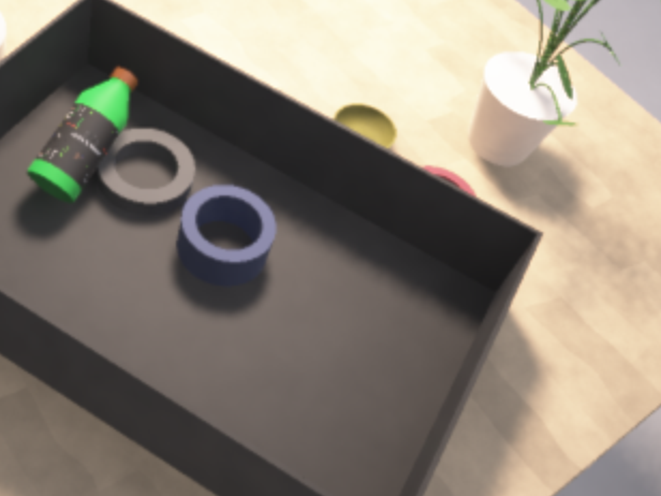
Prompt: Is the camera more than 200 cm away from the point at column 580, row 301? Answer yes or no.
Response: No

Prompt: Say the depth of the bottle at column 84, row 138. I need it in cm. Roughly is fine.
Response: 100 cm

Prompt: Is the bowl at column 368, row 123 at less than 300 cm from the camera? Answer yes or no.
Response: Yes

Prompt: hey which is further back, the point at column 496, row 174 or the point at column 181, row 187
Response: The point at column 496, row 174

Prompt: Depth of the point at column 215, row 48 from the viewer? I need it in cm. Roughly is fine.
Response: 125 cm

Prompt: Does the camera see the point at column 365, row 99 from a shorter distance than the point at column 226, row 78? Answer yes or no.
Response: No

